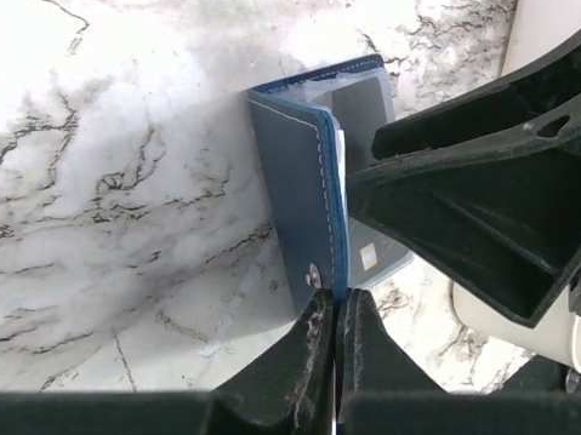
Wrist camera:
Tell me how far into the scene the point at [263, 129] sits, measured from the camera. Maybe 0.187 meters.
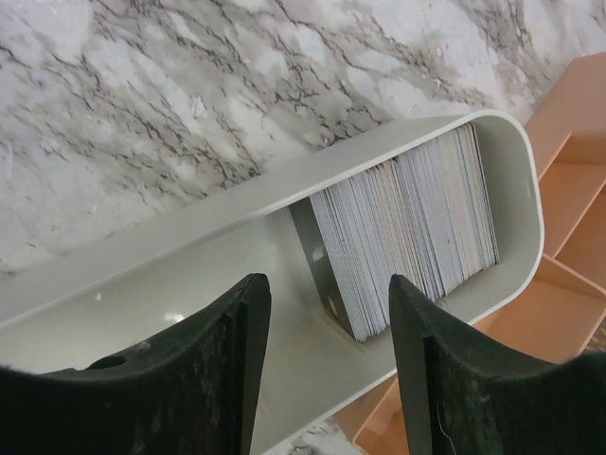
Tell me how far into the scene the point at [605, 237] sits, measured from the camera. Maybe 0.253 meters.
